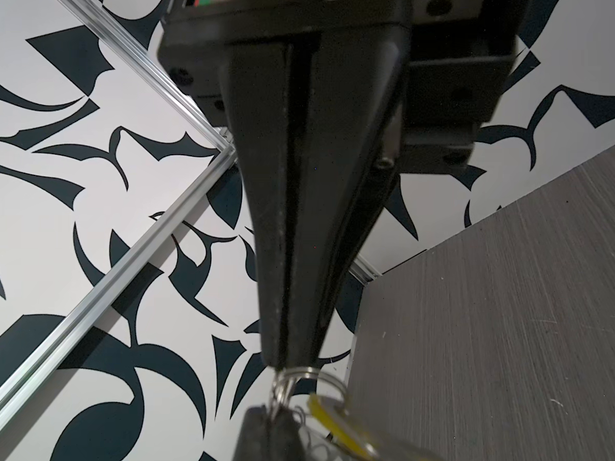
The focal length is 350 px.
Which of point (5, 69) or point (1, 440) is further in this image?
point (5, 69)

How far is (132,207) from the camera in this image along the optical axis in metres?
0.552

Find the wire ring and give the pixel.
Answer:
(316, 375)

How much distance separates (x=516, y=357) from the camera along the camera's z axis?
430 mm

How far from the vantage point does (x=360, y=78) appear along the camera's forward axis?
0.279 ft

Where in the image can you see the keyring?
(277, 397)

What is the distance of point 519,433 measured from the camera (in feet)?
1.220

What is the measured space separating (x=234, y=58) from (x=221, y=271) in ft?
1.828

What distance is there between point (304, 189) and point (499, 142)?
64.9 centimetres

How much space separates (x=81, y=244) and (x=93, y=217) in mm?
50

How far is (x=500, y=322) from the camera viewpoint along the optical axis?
47.9 centimetres

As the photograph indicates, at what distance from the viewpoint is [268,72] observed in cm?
8.8

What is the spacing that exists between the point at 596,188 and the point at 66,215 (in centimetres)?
73.4

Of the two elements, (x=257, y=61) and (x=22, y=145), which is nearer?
(x=257, y=61)

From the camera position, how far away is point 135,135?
2.046 ft

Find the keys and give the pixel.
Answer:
(375, 441)

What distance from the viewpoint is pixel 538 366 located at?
403 mm

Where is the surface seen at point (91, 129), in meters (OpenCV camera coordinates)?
(-0.380, -0.167, 0.565)

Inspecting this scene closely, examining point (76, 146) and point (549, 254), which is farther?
point (76, 146)

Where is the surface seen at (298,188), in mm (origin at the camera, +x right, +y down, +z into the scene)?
(-3, -10, 88)
